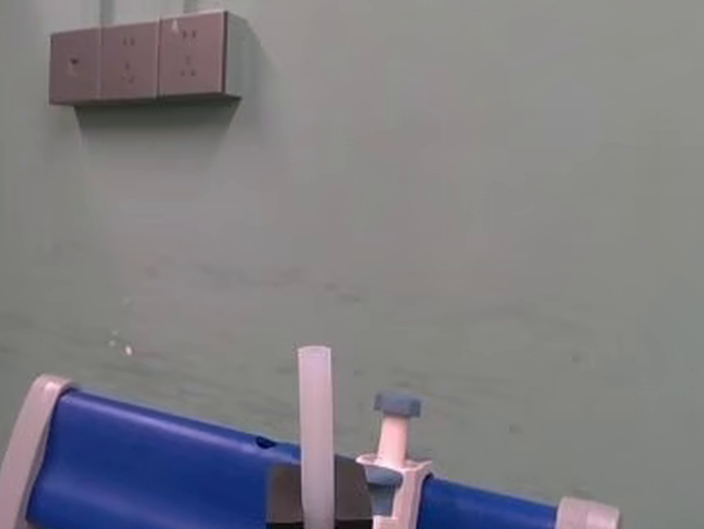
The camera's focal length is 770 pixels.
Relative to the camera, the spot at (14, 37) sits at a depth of 95.8 centimetres.
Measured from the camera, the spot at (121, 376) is 88.5 centimetres away.
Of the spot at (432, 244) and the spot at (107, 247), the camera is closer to the spot at (432, 244).
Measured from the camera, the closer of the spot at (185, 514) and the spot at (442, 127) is the spot at (185, 514).
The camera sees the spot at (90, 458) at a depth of 38.5 centimetres.
